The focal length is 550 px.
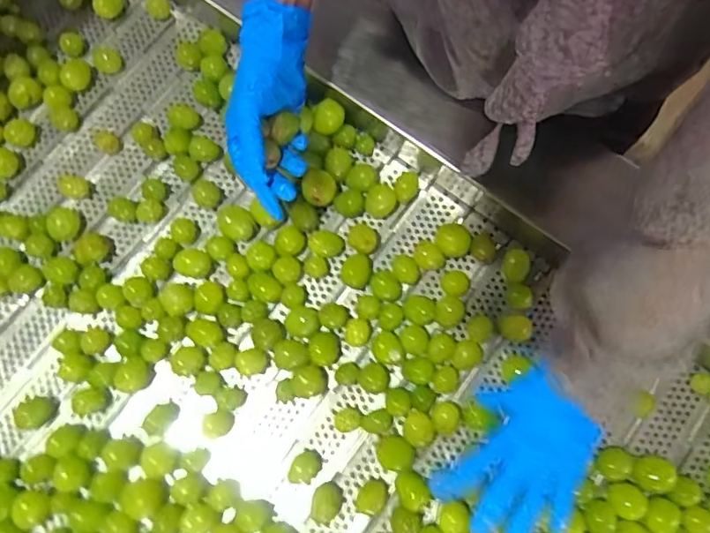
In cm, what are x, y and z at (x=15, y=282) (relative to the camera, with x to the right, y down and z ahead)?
(-35.4, 1.7, 57.0)

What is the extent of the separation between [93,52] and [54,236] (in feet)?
0.765

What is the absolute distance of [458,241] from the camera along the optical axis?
558mm

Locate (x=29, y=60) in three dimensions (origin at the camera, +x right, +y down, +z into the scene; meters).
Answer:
(-0.380, -0.240, 0.639)

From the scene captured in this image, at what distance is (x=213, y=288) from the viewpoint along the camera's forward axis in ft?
1.840

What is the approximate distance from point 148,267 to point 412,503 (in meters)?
0.352

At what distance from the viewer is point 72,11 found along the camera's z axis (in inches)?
26.44

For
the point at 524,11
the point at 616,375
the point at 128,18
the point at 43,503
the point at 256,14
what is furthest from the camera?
the point at 128,18

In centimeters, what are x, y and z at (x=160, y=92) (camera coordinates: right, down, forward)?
(-22.7, -20.4, 64.0)

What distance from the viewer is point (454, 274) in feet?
1.843

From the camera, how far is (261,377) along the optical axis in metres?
0.558

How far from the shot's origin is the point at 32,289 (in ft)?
1.895

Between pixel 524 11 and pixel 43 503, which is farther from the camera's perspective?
pixel 43 503

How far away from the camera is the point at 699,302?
38.6cm

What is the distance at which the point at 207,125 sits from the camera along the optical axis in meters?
0.631

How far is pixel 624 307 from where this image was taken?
440mm

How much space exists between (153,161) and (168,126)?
4.6 centimetres

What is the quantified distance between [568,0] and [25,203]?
598mm

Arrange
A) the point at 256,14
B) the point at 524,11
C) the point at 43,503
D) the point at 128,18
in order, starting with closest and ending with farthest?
1. the point at 524,11
2. the point at 256,14
3. the point at 43,503
4. the point at 128,18

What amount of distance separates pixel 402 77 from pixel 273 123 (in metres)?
0.150

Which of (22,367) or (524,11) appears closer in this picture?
(524,11)

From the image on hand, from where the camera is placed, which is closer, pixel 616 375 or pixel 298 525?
pixel 616 375

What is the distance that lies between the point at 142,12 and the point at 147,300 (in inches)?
14.50
